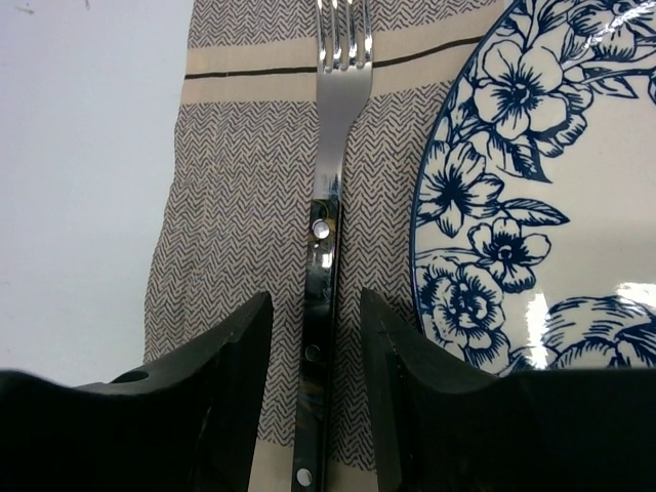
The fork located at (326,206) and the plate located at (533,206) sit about 7.1 cm from each other.
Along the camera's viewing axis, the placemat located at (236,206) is 17.3 cm out.
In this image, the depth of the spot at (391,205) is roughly 14.8 cm.
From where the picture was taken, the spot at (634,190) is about 11.9 cm away.
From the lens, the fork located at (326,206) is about 15.4 cm away.
